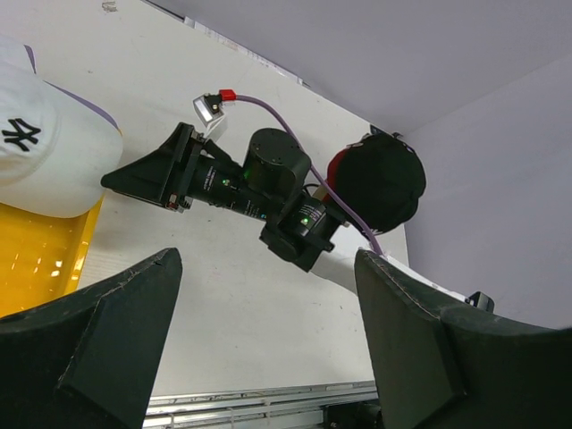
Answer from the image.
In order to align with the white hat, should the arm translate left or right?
Left
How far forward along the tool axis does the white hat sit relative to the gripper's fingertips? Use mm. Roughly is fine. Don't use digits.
Two hundred sixty-three millimetres
